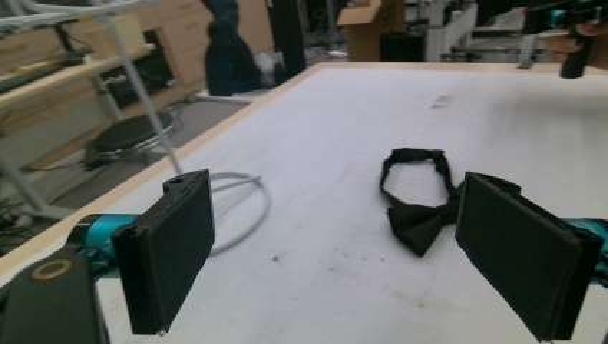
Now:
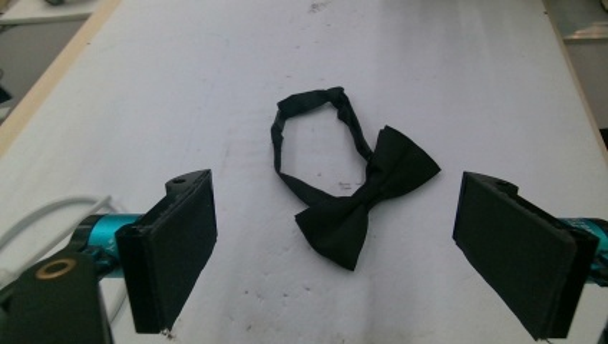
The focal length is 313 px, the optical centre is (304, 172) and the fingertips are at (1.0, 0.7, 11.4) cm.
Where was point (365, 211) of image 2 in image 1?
[441, 221]
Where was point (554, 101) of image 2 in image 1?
out of view
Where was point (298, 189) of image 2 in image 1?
[393, 201]
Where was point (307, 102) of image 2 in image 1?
[414, 155]
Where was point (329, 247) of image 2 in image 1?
[407, 235]
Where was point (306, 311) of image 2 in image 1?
[377, 272]
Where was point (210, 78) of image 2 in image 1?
[346, 132]
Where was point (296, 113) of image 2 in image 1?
[403, 160]
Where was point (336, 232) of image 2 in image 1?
[413, 228]
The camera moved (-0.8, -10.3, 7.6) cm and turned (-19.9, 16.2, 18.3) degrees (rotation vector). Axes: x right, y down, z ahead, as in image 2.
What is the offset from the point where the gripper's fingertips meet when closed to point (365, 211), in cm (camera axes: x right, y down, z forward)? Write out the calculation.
Same point in image 1: (441, 221)
Lens distortion: small
With the camera's turn undone = (441, 221) rotated by (19.9, -16.2, -18.3) degrees = (338, 83)
Shift in y = 83 − 211 = -128 px
Pixels from centre = 83 − 172 = -89 px
Depth = (focal length × move down − pixels from centre × move ahead) ÷ shift = (313 × (-10.3) − (-89) × 7.6) ÷ (-128) = (-3223.9 − (-676.4)) ÷ (-128) = -2547.5 ÷ (-128) = 19.9 cm
Right of the camera = (x − centre x) × depth ÷ focal length = (365 − 304) × 19.9 ÷ 313 = 3.9 cm
Down from the camera = (y − centre y) × depth ÷ focal length = (211 − 172) × 19.9 ÷ 313 = 2.5 cm
Offset = (right, down, depth) − fingertips = (3.9, 2.5, 19.9) − (1.0, 0.7, 11.4) = (2.9, 1.8, 8.5) cm
If I closed now, would that point be between the fingertips? no
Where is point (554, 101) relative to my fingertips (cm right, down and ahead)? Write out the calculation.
Same point in image 1: out of view, so can't triangulate
Depth by eye ≈ 22.8 cm
Right of the camera ≈ 18.5 cm
Down from the camera ≈ -5.2 cm
Offset = (right, down, depth) − fingertips = (18.5, -5.2, 22.8) − (1.0, 0.7, 11.4) = (17.5, -5.9, 11.4) cm
If I closed now, would that point be between the fingertips? no
